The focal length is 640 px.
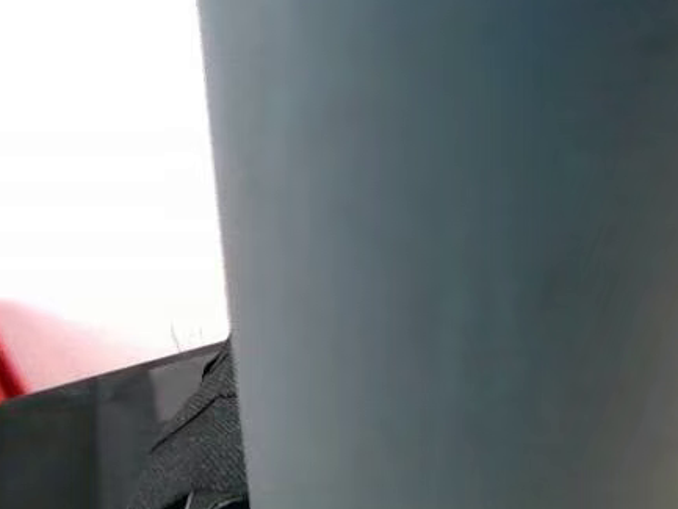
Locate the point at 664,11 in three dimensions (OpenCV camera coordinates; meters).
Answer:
(0.019, -0.014, 0.035)

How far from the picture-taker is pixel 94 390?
0.42m

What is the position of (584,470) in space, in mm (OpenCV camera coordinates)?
(19, 17, 49)

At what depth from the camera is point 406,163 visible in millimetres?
41

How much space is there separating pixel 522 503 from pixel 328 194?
0.03m

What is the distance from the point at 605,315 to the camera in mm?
43

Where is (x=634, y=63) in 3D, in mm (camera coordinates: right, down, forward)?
(18, -11, 37)

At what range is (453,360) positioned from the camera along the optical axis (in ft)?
0.15

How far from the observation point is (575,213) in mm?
40

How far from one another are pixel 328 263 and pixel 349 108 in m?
0.01

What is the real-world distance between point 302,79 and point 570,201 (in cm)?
1.9

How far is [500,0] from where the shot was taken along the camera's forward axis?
0.122 feet

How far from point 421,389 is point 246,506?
0.090ft

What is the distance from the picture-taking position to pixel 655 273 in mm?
42

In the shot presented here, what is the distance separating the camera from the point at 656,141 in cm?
3.9

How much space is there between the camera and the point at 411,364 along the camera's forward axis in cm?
4.7

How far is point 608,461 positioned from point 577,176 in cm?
2.3

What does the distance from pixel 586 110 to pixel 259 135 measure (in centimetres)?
2.3
